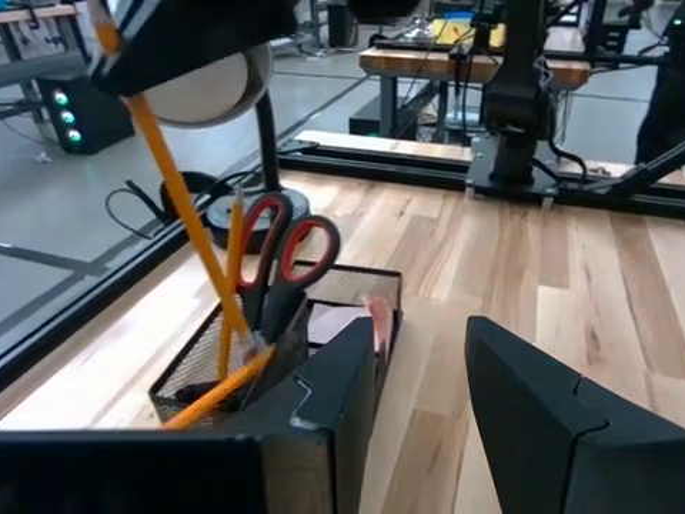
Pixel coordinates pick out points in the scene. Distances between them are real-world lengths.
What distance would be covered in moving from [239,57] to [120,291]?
0.878ft

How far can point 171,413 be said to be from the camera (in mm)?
253

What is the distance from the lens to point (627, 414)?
59mm

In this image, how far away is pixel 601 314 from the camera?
0.426 m

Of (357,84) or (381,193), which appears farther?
(357,84)

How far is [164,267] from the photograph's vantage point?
0.536m

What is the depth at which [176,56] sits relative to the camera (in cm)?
20.2

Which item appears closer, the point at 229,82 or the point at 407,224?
the point at 229,82

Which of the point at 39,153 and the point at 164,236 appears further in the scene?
the point at 39,153

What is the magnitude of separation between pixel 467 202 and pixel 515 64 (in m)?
0.184

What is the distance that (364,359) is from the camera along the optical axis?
0.082 meters

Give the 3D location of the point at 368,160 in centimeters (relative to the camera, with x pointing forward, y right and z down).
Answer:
(74.9, 4.4, -15.5)

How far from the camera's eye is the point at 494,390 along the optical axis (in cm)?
8.4

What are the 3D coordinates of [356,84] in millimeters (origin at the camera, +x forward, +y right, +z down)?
(4393, 138, -1627)

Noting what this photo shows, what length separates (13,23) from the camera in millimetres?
3218

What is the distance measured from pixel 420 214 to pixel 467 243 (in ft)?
0.290

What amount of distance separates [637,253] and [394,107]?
135.0 cm
